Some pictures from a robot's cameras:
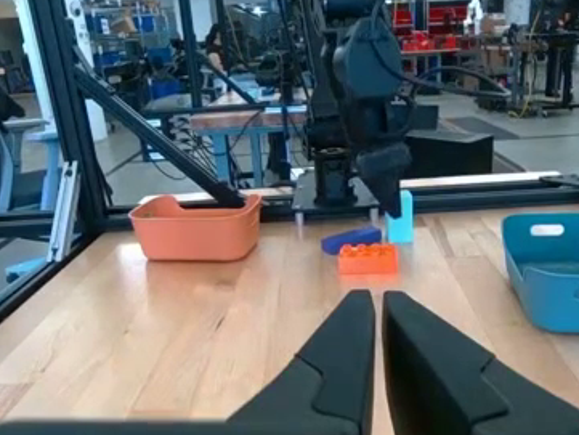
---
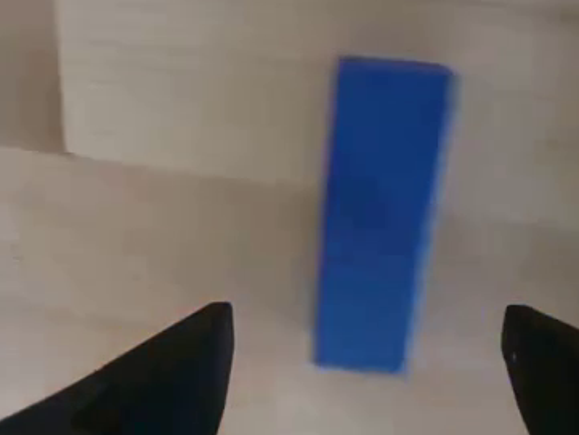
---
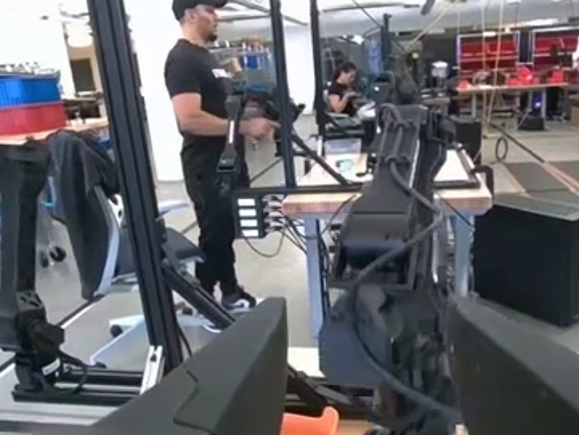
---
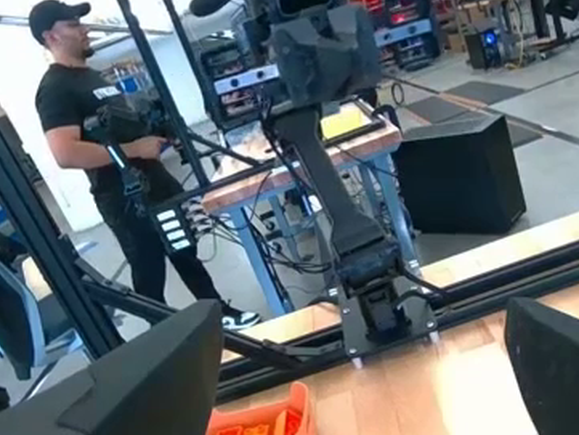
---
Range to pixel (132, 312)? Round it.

67 cm

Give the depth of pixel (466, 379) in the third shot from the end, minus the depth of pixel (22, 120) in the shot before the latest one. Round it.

-349 cm

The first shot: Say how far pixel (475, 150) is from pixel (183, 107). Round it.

141 cm

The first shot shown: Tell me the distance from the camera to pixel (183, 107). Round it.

211 cm

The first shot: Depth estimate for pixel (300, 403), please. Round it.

6 cm

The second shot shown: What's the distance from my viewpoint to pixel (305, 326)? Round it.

14 cm

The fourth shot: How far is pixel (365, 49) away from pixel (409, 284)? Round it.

41 cm

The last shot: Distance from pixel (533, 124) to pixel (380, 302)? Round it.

396 cm

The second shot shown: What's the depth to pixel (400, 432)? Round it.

15 cm

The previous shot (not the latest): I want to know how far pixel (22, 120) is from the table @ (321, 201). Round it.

261 cm

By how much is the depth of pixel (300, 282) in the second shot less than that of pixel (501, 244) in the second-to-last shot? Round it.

243 cm

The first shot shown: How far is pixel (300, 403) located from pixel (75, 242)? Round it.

74 cm

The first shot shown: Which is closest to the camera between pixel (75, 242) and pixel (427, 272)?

pixel (427, 272)

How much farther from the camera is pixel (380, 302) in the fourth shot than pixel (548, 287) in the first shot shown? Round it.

27 cm

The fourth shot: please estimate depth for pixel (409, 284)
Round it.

72 cm

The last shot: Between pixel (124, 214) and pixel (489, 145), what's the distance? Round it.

168 cm

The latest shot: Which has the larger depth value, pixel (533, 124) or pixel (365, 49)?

pixel (533, 124)

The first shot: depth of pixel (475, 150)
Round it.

252 cm

